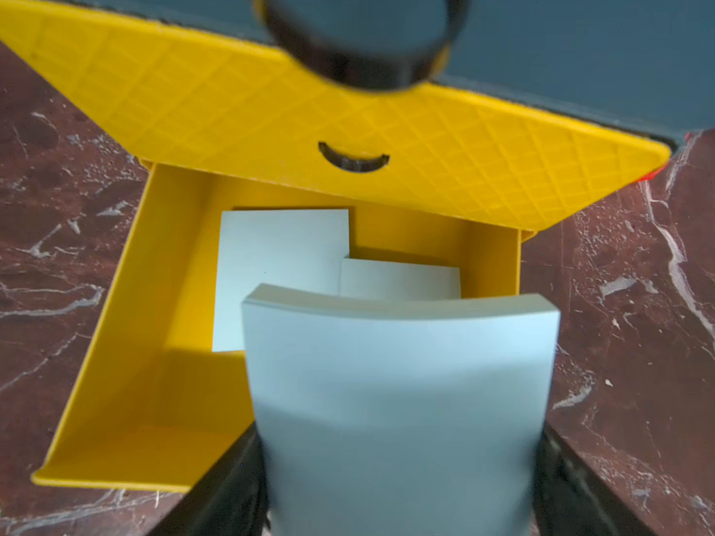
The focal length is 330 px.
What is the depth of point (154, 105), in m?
0.103
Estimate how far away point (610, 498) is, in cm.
6.5
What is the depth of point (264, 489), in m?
0.088
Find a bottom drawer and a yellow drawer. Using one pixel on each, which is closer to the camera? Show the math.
Bottom drawer: pixel (159, 406), depth ≈ 18.1 cm
Yellow drawer: pixel (204, 102), depth ≈ 10.0 cm
Depths: 10.0 < 18.1
Answer: yellow drawer
